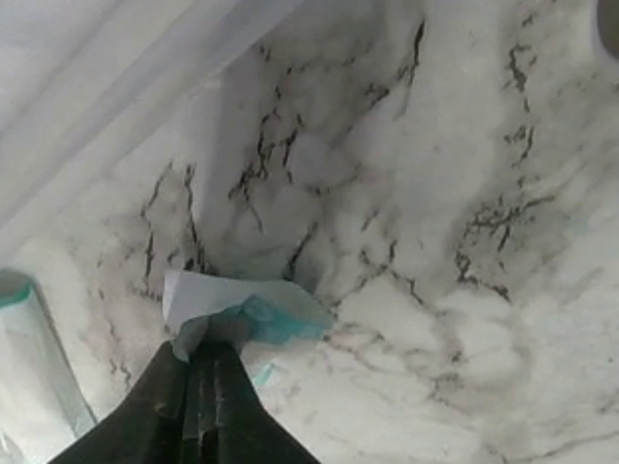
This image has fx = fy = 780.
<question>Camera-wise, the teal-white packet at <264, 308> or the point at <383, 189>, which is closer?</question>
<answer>The point at <383, 189></answer>
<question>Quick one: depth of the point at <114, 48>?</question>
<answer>About 4.1 in</answer>
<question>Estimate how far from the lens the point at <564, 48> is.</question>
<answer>About 3.8 in</answer>
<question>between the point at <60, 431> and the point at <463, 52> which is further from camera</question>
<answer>The point at <60, 431></answer>
